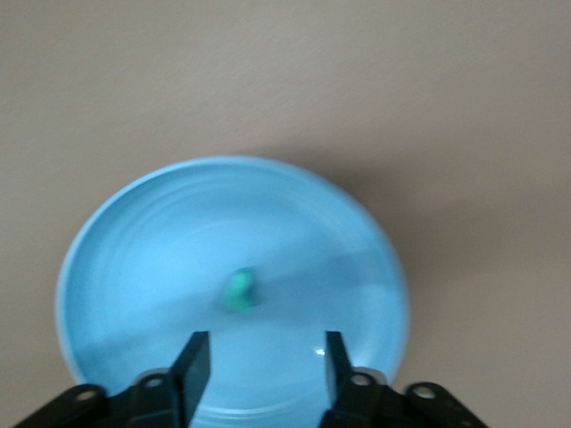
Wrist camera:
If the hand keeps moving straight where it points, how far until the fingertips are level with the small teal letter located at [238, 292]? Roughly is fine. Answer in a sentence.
It's 0.05 m.
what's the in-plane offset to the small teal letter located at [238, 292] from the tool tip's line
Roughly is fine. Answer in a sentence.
The move is 0.02 m left and 0.01 m up.
